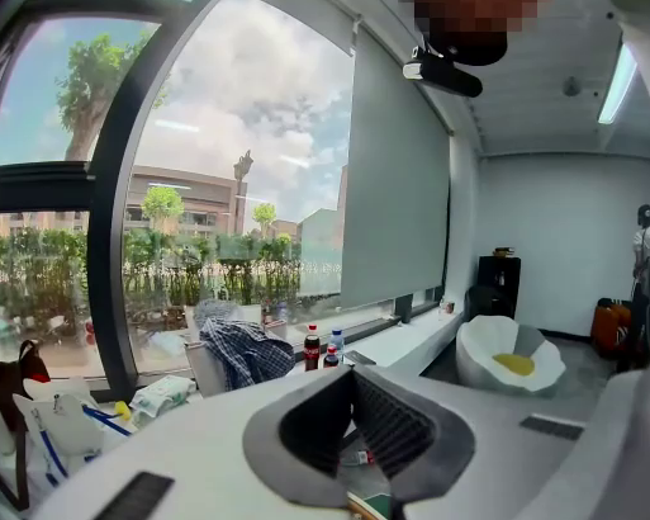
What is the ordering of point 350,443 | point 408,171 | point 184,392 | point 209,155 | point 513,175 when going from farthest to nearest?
point 513,175
point 408,171
point 350,443
point 209,155
point 184,392

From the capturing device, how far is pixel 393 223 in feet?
3.676

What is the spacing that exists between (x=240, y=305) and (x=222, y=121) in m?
0.699

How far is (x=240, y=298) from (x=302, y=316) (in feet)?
1.033

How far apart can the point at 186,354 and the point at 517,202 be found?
3580 millimetres

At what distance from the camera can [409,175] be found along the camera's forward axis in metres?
1.236

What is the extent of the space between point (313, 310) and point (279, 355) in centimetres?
40.2

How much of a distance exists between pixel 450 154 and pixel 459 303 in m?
1.820

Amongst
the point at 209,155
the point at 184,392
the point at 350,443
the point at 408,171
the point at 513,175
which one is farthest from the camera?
the point at 513,175

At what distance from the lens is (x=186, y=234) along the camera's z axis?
1.926 ft

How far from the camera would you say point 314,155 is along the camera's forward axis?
2.641 feet

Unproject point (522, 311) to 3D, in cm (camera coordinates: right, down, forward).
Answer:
(269.7, 68.6, 177.3)

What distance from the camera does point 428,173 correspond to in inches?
57.68

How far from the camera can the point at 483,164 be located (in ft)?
7.318

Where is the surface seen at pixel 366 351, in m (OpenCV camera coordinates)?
(0.217, 0.493, 0.938)

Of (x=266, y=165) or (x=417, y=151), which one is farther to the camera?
(x=417, y=151)

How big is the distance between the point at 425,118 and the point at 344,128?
115.0 centimetres

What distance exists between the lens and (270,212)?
74.3 centimetres

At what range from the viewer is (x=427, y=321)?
1428mm

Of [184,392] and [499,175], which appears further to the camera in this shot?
[499,175]

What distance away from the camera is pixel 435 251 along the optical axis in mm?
1669

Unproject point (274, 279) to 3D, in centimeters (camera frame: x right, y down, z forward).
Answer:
(-21.8, 8.3, 81.0)

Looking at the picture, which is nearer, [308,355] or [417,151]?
[308,355]
